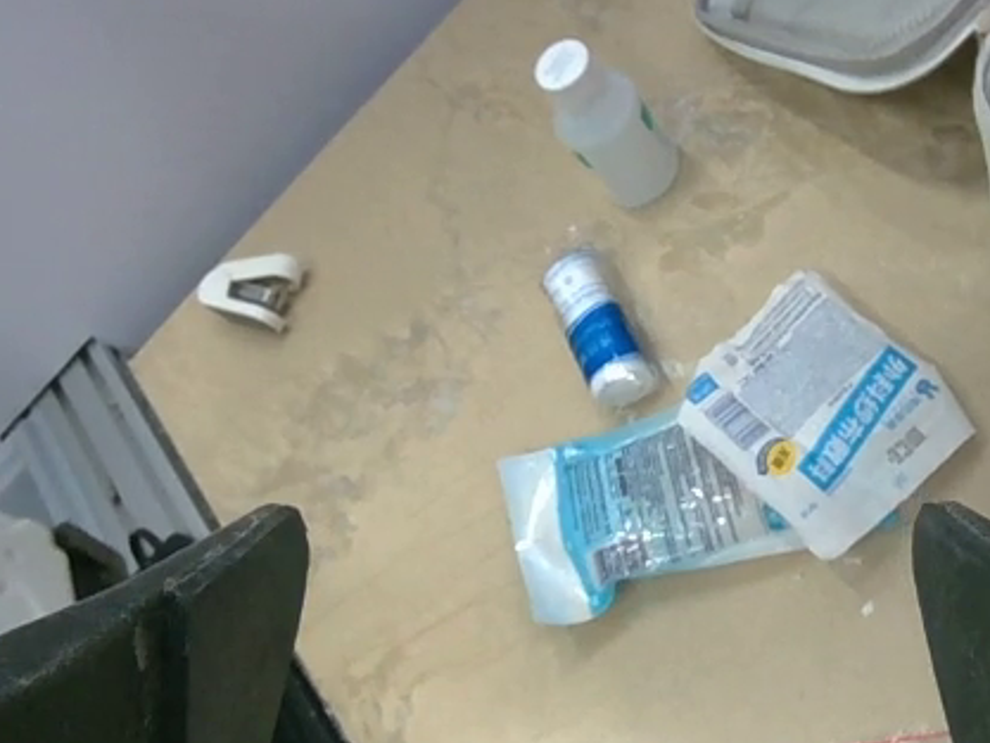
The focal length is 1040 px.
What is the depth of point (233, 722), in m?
0.12
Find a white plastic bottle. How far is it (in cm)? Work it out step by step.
Location: (604, 124)
Edges: (573, 150), (637, 91)
Size in the image = sqrt((637 - 573)^2 + (150 - 91)^2) = 87 px
Physical size: about 4.3 cm
Distance from the camera = focal length * physical size / size in the image = 1040 * 4.3 / 87 = 51.4 cm
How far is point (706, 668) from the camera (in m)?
0.46
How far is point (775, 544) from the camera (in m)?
0.45
